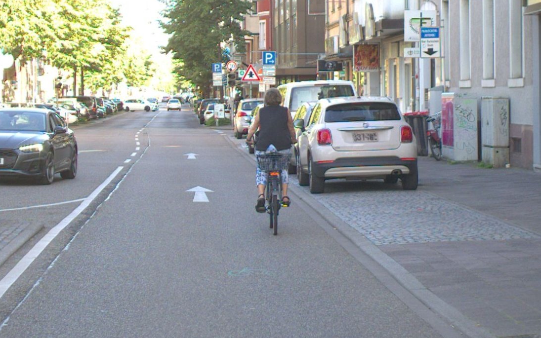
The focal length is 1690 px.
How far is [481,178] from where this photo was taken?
3046 cm

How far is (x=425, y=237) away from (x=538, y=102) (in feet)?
45.4

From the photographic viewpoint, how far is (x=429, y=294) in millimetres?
14177

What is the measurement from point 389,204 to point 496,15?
12.8 m

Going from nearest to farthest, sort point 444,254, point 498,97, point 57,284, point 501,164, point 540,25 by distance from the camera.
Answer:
1. point 57,284
2. point 444,254
3. point 540,25
4. point 501,164
5. point 498,97

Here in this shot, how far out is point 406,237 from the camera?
62.3 feet

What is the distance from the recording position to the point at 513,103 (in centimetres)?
3351

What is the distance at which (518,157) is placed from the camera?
1323 inches

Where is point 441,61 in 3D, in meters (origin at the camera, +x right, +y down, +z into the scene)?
(4.64, -2.89, 45.89)

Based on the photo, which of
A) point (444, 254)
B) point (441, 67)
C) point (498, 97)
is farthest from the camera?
point (441, 67)

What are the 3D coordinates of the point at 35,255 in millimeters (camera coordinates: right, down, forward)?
(-2287, 839, 16465)

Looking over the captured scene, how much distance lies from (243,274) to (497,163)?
65.6 ft

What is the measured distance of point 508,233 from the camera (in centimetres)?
1932

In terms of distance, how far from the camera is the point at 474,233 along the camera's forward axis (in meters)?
19.5

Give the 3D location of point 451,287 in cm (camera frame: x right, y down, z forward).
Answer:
(153, 100, 1439)

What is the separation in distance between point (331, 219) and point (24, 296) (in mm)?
9942

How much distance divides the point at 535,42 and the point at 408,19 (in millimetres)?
14586

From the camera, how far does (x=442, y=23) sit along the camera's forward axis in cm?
4256

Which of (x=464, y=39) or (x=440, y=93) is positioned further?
(x=440, y=93)

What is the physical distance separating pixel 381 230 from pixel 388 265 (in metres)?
3.83

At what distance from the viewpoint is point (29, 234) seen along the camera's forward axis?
18.6 meters

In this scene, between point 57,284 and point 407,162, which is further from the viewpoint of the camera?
point 407,162

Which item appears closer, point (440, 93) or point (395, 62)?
point (440, 93)
